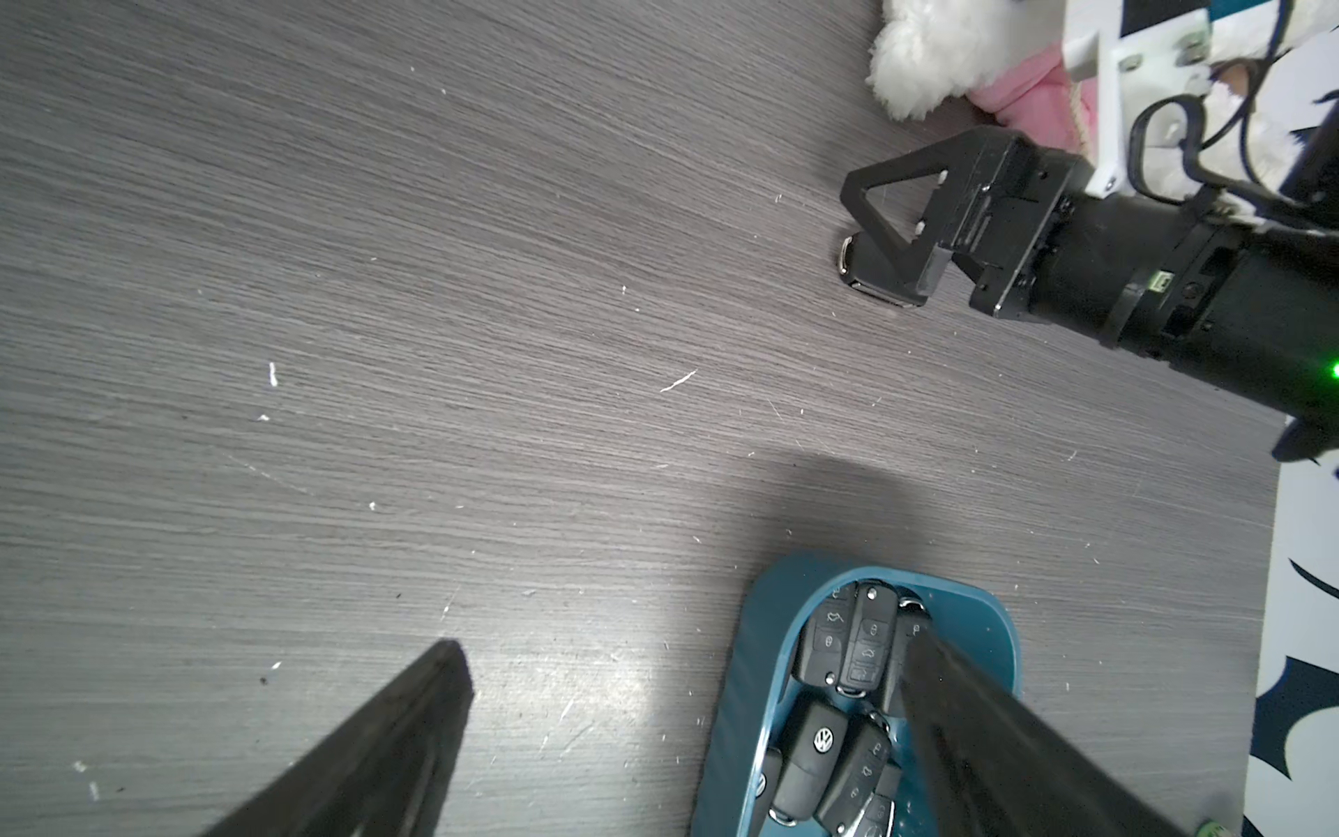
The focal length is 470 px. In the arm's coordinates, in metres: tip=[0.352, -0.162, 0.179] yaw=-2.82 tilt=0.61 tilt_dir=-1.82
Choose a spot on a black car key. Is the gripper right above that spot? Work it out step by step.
Black car key: pixel (816, 727)
Spot straight below the gripper: (570, 518)
Gap right in the picture ~ 0.137 m
Gap up in the picture ~ -0.120 m
Picture right, in the arm's axes = (cos(yaw), sin(yaw)) = (cos(-2.82), sin(-2.82)) = (-0.949, -0.316)
Picture up, in the arm's axes = (-sin(yaw), cos(yaw)) = (0.316, -0.949)
Move = gap right * picture right + gap up * picture up = 0.137 * (-0.949, -0.316) + (-0.120) * (0.316, -0.949) = (-0.168, 0.071) m
New position = tip + move = (0.352, -0.162) + (-0.168, 0.071) = (0.184, -0.091) m
Distance to move = sqrt((-0.168)**2 + 0.071**2) = 0.182 m
Lined up (within 0.02 m)? 0.182 >= 0.02, so no
